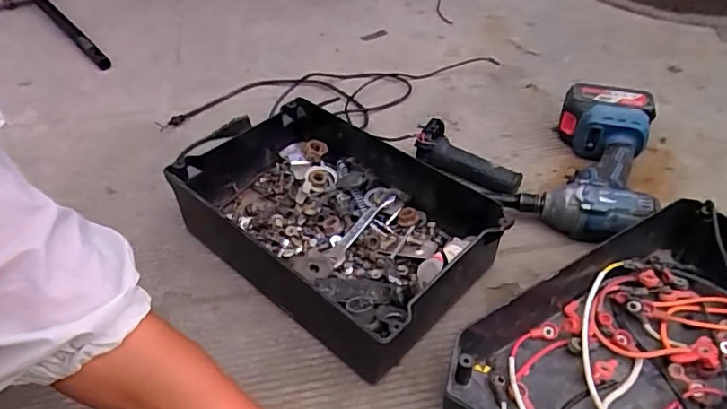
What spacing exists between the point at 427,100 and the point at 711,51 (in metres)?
0.599

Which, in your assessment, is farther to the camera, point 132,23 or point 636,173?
point 132,23

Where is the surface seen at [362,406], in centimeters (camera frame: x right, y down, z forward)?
(-0.1, 18.2, 48.3)

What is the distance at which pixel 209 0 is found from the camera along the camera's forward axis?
3.669 feet

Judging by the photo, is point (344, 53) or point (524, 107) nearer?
point (524, 107)

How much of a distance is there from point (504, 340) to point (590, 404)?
0.091 m

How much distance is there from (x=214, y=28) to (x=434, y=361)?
2.579 feet

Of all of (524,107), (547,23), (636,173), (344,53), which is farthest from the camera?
(547,23)

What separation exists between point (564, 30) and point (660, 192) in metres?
0.456

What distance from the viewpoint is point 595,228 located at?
1.986 feet

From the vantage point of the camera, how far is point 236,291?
575mm

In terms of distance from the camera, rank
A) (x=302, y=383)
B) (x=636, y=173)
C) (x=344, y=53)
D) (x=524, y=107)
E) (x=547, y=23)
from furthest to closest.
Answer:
(x=547, y=23) → (x=344, y=53) → (x=524, y=107) → (x=636, y=173) → (x=302, y=383)

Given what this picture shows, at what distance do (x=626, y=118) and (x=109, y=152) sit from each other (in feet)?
2.366

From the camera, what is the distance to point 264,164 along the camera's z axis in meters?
0.685

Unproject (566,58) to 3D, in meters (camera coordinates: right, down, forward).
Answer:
(0.372, -0.267, 0.982)

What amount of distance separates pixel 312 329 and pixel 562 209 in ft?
1.013

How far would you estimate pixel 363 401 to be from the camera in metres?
0.487

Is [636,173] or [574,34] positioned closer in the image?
[636,173]

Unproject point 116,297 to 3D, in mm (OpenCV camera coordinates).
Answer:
(-137, 52, 298)

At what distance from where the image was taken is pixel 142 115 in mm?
838

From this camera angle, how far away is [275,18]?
3.347 ft

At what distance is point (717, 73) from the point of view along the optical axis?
3.091 feet

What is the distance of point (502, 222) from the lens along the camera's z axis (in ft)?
1.747
